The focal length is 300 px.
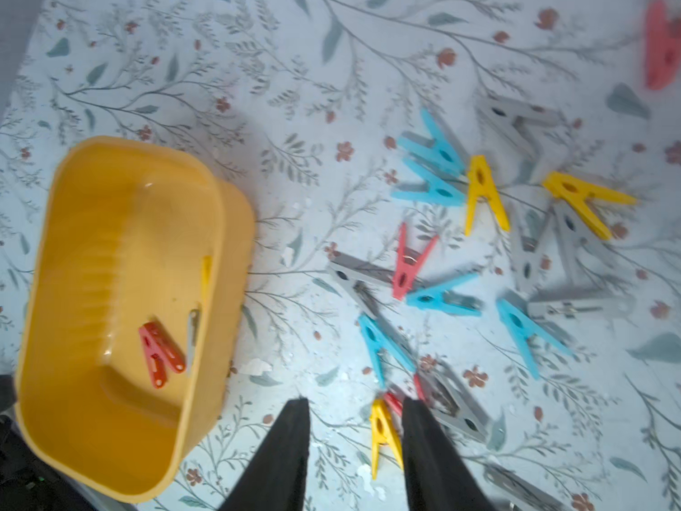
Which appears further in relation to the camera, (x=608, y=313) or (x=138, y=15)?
(x=138, y=15)

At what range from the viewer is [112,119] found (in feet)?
1.059

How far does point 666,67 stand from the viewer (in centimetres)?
18.6

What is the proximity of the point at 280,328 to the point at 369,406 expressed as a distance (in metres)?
0.098

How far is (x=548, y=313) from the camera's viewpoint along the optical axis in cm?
21.0

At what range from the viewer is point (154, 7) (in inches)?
12.15

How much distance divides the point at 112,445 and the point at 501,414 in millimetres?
318

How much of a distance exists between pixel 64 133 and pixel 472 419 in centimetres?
47.7

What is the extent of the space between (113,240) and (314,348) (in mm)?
216

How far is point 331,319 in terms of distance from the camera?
10.30 inches

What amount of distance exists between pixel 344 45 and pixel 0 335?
0.477 meters

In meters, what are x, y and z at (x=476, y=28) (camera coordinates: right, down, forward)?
(0.107, -0.165, 0.228)

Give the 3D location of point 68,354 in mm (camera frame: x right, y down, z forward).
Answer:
(-244, 83, 286)

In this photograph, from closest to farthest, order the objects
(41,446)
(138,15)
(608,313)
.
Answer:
(608,313)
(41,446)
(138,15)

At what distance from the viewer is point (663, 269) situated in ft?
0.650

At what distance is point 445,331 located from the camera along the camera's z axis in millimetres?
237

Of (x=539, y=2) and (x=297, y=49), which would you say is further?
(x=297, y=49)

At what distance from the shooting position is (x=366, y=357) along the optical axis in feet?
0.832

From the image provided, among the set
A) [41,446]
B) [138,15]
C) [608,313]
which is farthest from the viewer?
[138,15]

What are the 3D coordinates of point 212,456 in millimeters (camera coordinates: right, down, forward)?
(-119, 174, 292)

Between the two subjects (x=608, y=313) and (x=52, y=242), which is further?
(x=52, y=242)

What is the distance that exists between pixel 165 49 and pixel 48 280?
22.6cm

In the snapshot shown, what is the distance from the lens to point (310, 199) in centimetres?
26.6
